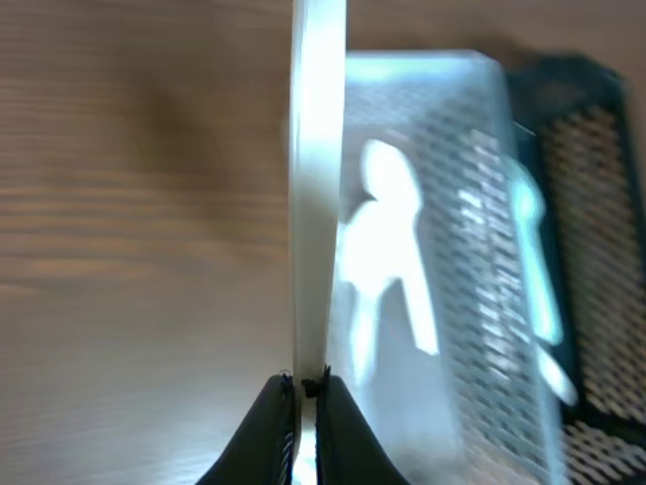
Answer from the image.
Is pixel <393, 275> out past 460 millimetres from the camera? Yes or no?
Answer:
no
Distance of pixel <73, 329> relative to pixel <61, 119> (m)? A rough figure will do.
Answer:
0.14
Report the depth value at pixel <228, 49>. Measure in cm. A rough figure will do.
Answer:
32
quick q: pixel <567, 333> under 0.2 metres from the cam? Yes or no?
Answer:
no
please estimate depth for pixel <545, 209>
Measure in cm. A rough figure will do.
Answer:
39
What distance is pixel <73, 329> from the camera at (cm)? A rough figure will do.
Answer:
27
